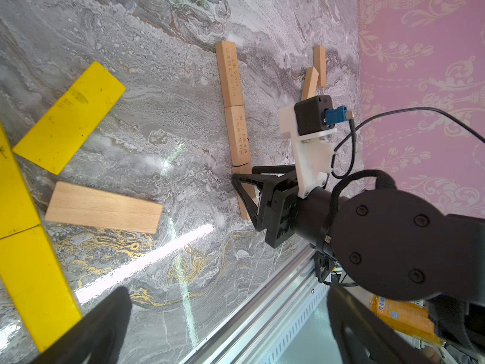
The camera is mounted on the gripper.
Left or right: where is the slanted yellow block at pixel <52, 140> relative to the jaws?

left

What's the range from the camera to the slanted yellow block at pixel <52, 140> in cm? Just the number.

15.4

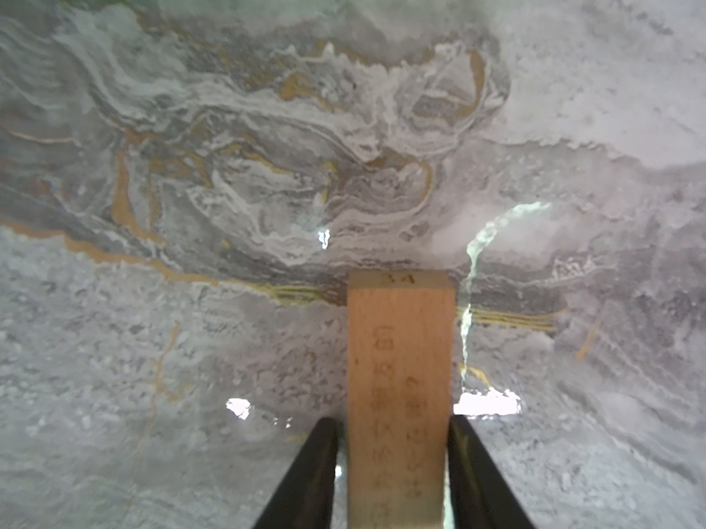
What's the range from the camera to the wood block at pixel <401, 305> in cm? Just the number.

7.7

